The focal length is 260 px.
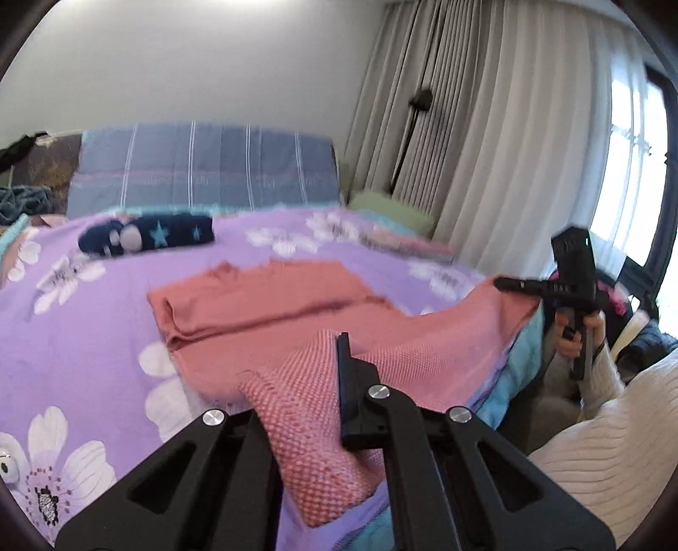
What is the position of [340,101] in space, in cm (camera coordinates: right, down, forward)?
(2.7, -128.7, 161.3)

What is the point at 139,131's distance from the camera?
2.694ft

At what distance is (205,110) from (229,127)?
221 mm

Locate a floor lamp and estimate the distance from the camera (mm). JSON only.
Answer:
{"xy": [419, 101], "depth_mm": 1116}

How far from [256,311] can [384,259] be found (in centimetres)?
41.0

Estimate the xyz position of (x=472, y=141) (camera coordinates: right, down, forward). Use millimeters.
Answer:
(761, -757, 1189)

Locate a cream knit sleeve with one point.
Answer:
[614,424]

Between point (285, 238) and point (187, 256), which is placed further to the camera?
point (285, 238)

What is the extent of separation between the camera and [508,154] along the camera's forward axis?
1051mm

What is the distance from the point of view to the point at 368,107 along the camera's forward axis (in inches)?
64.32

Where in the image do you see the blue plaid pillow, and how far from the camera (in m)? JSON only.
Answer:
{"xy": [203, 169], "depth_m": 1.030}

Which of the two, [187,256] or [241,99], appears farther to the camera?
[241,99]

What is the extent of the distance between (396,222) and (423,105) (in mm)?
685

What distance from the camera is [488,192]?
1183 millimetres

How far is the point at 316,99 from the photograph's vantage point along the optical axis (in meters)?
1.50

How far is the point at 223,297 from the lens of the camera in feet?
1.37

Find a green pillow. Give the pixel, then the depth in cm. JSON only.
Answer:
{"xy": [390, 208], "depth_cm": 143.1}

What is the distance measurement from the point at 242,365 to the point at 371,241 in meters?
0.74

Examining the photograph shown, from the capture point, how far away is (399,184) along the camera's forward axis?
1.55m

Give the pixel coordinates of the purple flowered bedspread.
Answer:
(85, 331)

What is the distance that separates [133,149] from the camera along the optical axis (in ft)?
2.63

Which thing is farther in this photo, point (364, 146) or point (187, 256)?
point (364, 146)

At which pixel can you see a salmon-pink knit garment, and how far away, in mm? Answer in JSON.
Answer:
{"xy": [263, 305], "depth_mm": 428}
